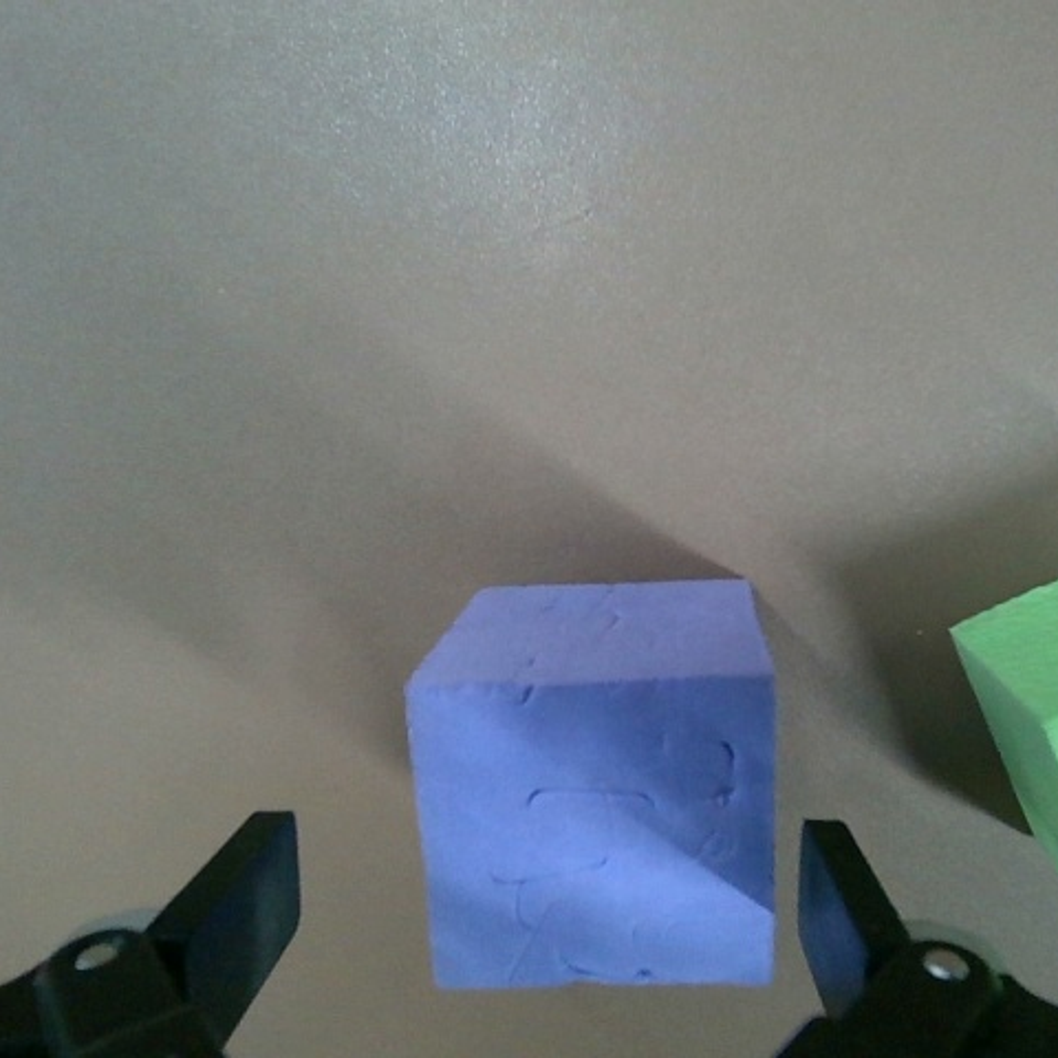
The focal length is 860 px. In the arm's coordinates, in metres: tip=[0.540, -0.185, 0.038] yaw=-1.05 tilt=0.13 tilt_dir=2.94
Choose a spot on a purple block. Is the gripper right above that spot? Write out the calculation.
Purple block: at (600, 783)
Going straight down, the gripper lands at: (550, 861)
Offset right in the picture ≈ 0.012 m
Offset up in the picture ≈ 0.024 m
Picture right, in the arm's axes = (cos(yaw), sin(yaw)) = (cos(-1.05), sin(-1.05)) = (0.498, -0.867)
Picture up, in the arm's axes = (-sin(yaw), cos(yaw)) = (0.867, 0.498)
Move = offset right × picture right + offset up × picture up = 0.012 × (0.498, -0.867) + 0.024 × (0.867, 0.498) = (0.027, 0.002) m
Target = tip + move = (0.540, -0.185) + (0.027, 0.002) = (0.567, -0.183) m
Distance to move = √(0.027² + 0.002²) = 0.027 m
Lined up (within 0.02 m)? 0.027 ≥ 0.02, so no
